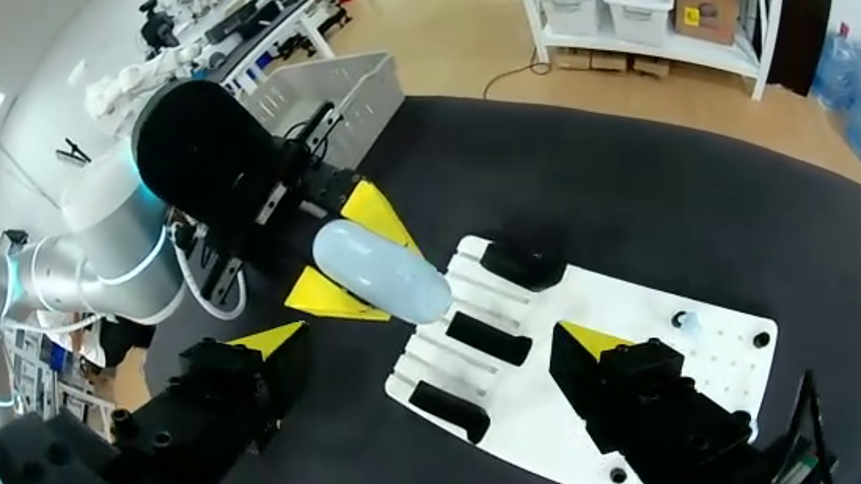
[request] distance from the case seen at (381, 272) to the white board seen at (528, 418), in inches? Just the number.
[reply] 7.0
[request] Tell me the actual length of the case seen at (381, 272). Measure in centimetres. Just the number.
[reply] 5.4
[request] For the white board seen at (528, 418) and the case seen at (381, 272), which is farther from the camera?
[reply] white board
